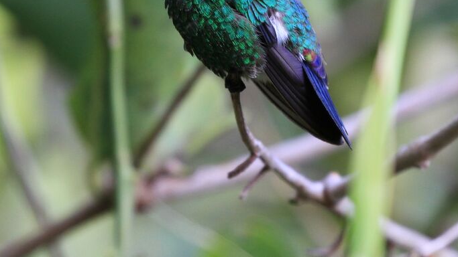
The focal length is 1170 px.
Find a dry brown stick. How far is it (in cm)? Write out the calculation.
Position in the image: (167, 116)
Edge pixels: (133, 165), (202, 65)
Size in the image = √((202 - 133)² + (165 - 65)²) = 121 px
True size ≈ 2.9 cm
Distance from the camera = focal length · true size / size in the image = 1170 · 2.9 / 121 = 28.0 cm
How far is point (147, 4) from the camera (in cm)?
29.9
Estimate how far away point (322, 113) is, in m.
0.185
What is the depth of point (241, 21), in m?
0.188
